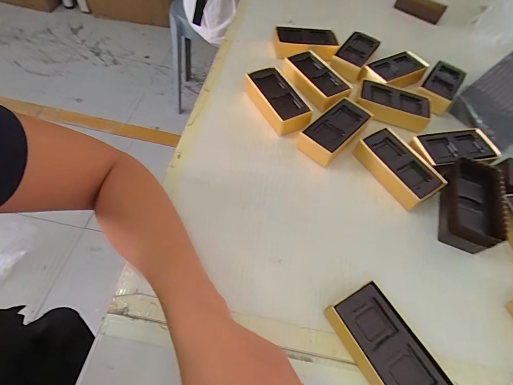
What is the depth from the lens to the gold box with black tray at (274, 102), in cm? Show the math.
Edges: (255, 71), (300, 129)
Real size across the view ~ 11.3 cm
Size in pixels = sqrt((300 - 255)**2 + (129 - 71)**2) = 73 px
Focal length ~ 300 px
Depth = focal length * real size / size in pixels = 300 * 11.3 / 73 = 46.4 cm
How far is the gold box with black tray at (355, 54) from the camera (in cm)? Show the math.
Edges: (366, 34), (340, 75)
Real size across the view ~ 8.7 cm
Size in pixels = sqrt((366 - 340)**2 + (75 - 34)**2) = 49 px
Depth = focal length * real size / size in pixels = 300 * 8.7 / 49 = 53.3 cm
